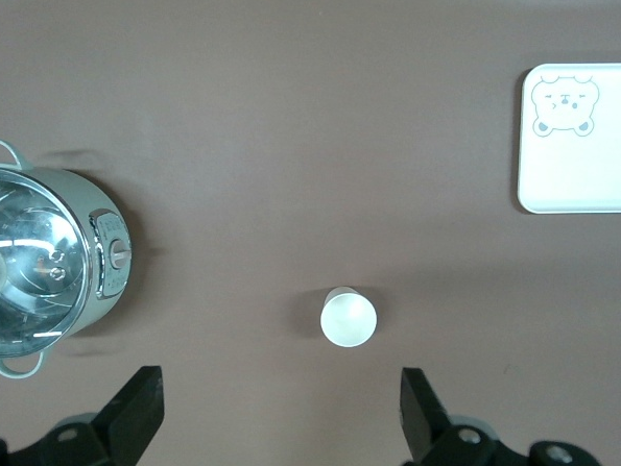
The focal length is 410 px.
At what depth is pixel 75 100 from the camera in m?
0.604

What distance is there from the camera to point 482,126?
616mm

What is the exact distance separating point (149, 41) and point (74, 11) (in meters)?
0.117

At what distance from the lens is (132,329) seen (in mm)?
641

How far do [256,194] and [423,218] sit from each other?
10.25 inches

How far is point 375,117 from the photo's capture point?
2.008 ft

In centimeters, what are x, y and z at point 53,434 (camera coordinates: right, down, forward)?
(-6.8, 5.3, 10.4)

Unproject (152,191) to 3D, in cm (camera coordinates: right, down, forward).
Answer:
(-24.2, -6.4, 61.9)

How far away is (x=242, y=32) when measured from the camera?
0.597m

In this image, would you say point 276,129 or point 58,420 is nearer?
point 276,129

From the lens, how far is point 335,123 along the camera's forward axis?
61.2 centimetres

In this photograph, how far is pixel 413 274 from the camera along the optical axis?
0.638 m

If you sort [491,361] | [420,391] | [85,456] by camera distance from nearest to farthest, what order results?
1. [85,456]
2. [420,391]
3. [491,361]

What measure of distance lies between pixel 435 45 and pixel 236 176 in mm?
357

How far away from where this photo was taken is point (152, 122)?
609 millimetres

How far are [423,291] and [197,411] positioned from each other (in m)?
0.415

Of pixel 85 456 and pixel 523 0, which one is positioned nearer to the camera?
pixel 85 456

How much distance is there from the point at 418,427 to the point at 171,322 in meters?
0.580

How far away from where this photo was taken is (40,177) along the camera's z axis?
1.642ft

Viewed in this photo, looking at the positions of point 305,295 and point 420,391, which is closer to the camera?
point 420,391

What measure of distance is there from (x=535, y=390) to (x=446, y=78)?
52.1 cm

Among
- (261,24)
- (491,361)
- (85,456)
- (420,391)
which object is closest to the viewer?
(85,456)

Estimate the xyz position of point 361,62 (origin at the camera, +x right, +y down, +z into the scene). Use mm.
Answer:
(76, -255, 604)
